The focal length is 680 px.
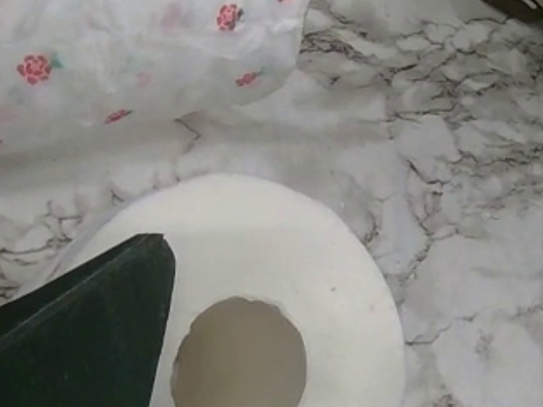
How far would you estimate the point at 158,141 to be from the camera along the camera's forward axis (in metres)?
0.308

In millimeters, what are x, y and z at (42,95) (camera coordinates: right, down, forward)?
(-67, -32, 214)

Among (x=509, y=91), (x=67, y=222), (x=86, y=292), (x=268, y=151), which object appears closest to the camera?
(x=86, y=292)

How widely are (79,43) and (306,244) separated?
0.089 metres

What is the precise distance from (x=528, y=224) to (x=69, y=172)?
0.263 m

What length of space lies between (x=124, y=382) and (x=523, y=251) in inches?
12.40

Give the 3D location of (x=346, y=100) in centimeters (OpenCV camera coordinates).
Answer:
(4.0, -5.5, 35.6)

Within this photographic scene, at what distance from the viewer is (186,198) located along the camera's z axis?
0.606 ft

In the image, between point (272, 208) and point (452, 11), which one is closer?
point (272, 208)

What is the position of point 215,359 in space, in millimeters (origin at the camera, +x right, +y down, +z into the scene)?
(-14, 41, 180)

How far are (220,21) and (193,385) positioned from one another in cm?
11.8

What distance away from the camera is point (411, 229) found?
35.7cm

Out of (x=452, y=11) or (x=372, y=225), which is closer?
(x=372, y=225)

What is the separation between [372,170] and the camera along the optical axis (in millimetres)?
354

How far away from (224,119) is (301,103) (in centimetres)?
4.3

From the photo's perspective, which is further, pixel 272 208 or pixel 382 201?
pixel 382 201

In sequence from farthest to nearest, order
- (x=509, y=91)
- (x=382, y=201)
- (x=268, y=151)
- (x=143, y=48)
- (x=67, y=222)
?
(x=509, y=91)
(x=382, y=201)
(x=268, y=151)
(x=67, y=222)
(x=143, y=48)

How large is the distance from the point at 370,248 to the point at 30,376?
25.8cm

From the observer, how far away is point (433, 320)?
13.84 inches

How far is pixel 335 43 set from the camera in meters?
0.360

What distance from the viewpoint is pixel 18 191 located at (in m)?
0.279

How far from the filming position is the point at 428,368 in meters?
0.344

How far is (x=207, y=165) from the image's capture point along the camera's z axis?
315mm
